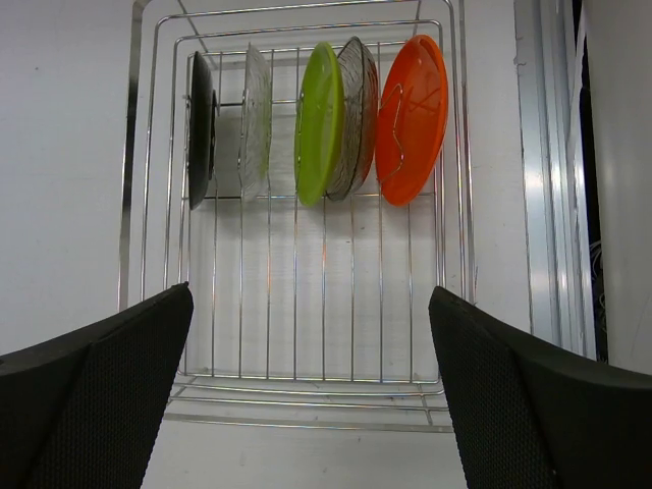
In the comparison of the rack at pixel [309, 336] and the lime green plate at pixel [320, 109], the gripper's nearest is the lime green plate.
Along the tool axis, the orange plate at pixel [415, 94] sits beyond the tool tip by 24.2cm.
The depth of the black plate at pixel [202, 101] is 34.3cm.
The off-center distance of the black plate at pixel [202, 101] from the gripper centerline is 10.3cm left.
